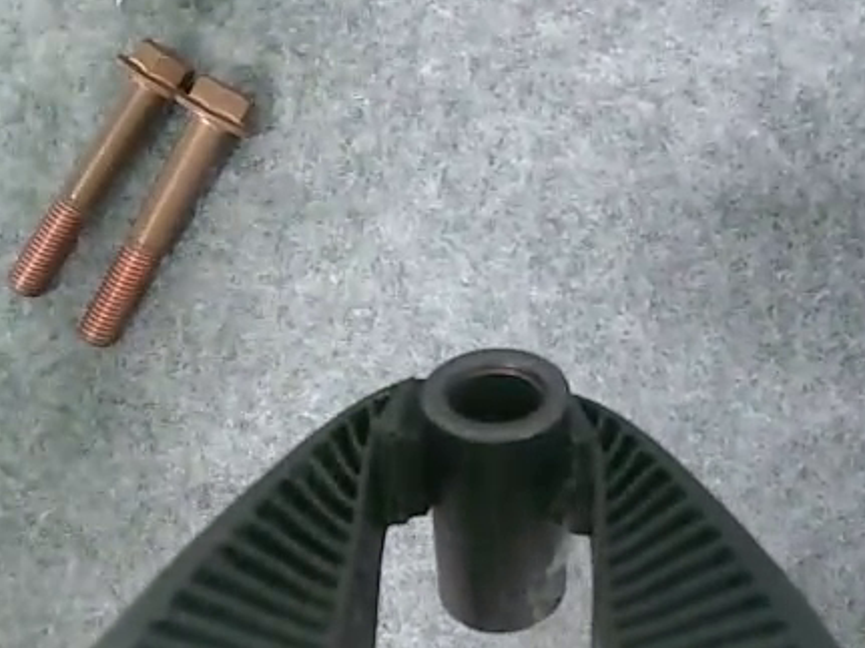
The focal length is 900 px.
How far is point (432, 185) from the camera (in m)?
0.226
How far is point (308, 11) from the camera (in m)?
0.238
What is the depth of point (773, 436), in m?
0.204
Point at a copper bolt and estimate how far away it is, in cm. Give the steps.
Pixel: (157, 71)
Edges: (11, 281), (166, 49)
Size in pixels = sqrt((166 - 11)^2 + (281 - 49)^2) = 279 px
True size: about 7.3 cm
Depth = focal length * true size / size in pixels = 900 * 7.3 / 279 = 23.5 cm
